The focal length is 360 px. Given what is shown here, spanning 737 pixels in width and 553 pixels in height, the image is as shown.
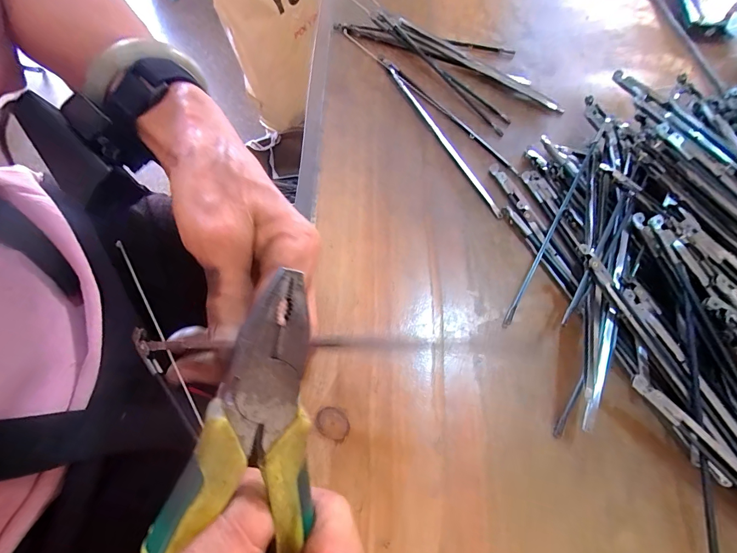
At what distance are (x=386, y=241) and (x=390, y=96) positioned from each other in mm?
143

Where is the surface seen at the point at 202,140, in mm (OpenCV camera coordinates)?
(-82, -68, 179)

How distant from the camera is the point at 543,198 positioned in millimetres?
262

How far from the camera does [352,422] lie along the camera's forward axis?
0.211m

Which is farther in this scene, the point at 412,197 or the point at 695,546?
the point at 412,197

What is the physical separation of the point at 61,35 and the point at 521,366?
348mm

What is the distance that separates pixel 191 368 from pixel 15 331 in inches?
5.21

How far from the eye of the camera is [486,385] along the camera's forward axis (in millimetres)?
215

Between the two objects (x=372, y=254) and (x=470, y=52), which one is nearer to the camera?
(x=372, y=254)

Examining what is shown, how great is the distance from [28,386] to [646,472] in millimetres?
358

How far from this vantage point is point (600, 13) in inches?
14.11

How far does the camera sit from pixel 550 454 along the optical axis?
198 mm

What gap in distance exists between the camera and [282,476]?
112 mm

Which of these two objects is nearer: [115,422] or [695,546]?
[695,546]

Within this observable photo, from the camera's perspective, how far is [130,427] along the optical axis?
0.824 ft

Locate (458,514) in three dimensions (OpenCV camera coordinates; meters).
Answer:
(0.047, 0.126, 0.190)

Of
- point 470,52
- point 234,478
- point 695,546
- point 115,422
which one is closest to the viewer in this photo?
point 234,478

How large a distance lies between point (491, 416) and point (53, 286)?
0.998ft

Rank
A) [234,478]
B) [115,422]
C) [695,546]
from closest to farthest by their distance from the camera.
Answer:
1. [234,478]
2. [695,546]
3. [115,422]

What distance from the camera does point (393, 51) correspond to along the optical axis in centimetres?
33.4

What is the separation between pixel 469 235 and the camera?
260 mm

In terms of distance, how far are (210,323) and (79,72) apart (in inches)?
8.02

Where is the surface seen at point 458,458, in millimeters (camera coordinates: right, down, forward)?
(50, 102, 202)
